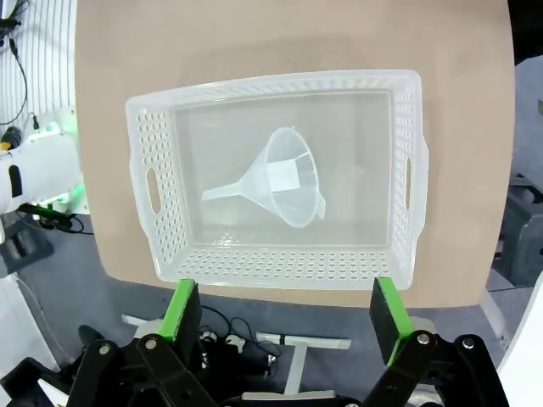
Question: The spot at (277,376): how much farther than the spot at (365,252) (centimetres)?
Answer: 116.1 cm more distance.

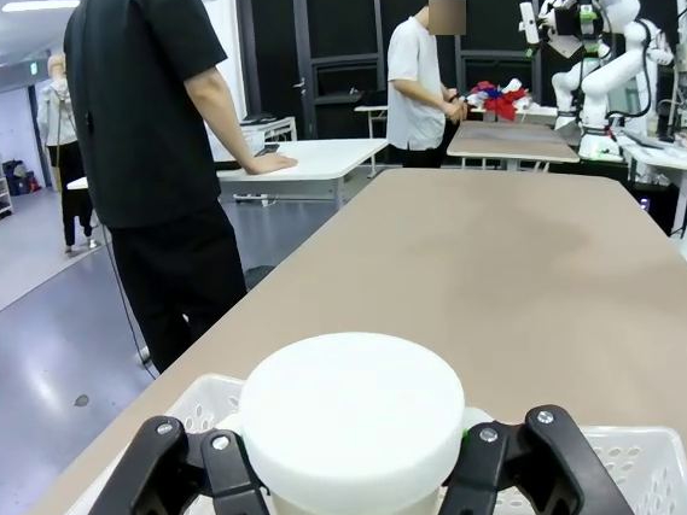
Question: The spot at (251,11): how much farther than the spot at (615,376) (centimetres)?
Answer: 466.8 cm more distance.

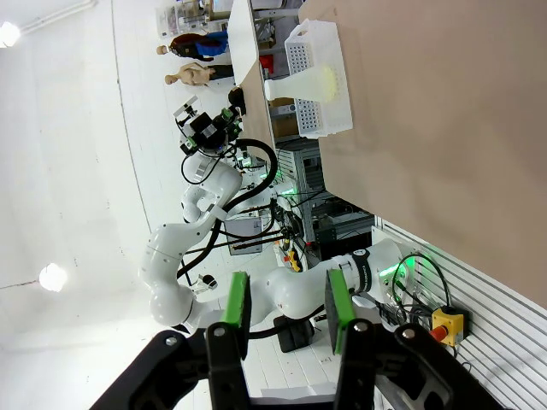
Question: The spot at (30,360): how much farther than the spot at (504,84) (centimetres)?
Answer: 242.1 cm more distance.

